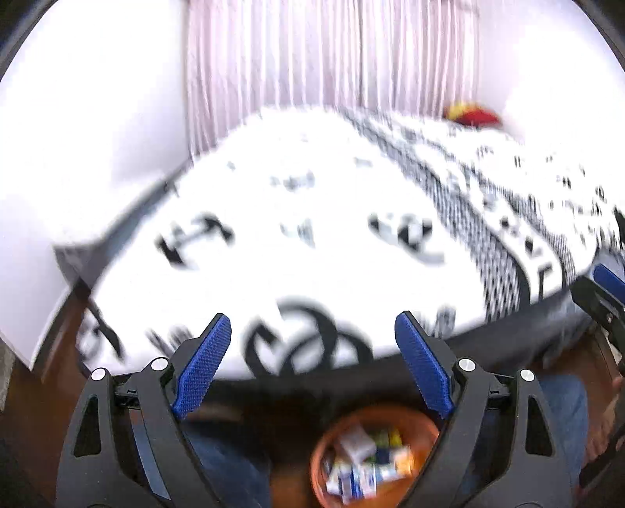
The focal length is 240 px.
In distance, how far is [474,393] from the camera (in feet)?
0.176

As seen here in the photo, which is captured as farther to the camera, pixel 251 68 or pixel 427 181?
pixel 251 68

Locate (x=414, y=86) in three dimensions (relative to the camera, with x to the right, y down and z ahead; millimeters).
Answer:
(1011, -1686, 1836)

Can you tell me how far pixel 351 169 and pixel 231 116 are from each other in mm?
2166

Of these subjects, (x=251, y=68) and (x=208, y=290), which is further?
(x=251, y=68)

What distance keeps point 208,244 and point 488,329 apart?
13.47 inches

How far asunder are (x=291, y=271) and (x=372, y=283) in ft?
0.259

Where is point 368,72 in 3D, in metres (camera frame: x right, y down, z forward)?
(0.513, -1.736, 1.774)

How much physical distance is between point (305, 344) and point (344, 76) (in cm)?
240.0

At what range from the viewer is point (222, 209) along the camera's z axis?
12.20 inches

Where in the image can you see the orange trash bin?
(332, 434)

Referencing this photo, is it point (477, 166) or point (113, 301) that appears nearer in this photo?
point (113, 301)

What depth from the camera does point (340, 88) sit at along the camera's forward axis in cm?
189.0

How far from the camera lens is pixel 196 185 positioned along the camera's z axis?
0.385 meters

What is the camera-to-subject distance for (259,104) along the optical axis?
1.964 meters

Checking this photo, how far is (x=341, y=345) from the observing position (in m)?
0.201

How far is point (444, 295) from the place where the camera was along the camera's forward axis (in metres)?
0.228

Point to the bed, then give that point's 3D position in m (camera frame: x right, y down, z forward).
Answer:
(312,219), at (-0.002, -0.041, 0.287)

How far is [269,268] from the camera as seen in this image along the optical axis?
0.766 feet
